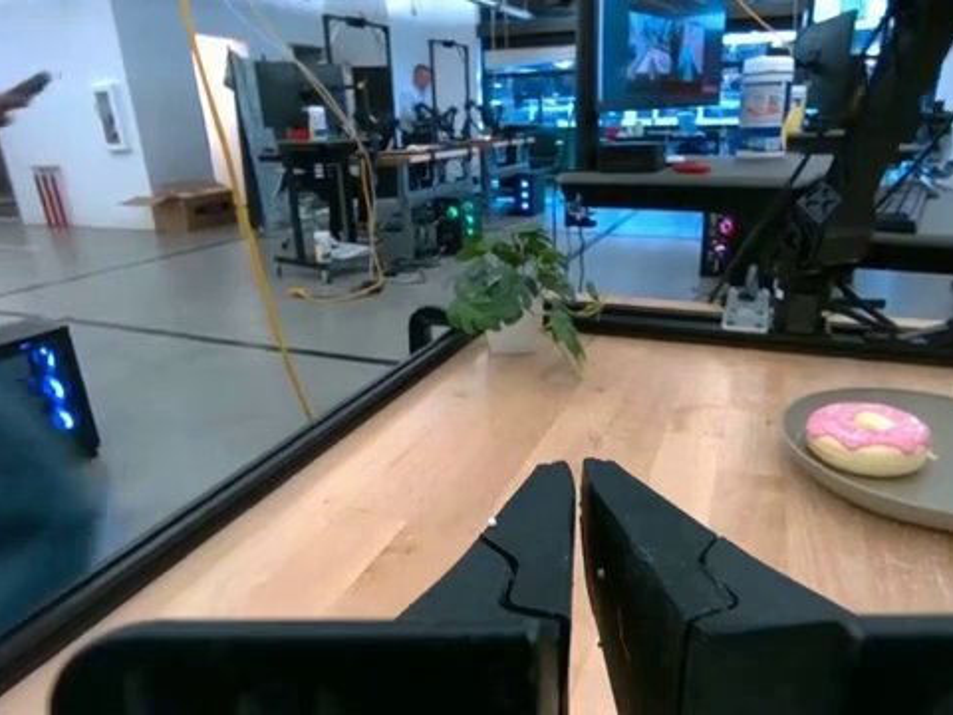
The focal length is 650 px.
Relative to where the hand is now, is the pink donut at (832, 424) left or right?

I'm going with right.

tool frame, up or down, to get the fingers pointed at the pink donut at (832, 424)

The gripper should go down.

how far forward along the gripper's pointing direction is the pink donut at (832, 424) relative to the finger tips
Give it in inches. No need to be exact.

Estimated 14in.

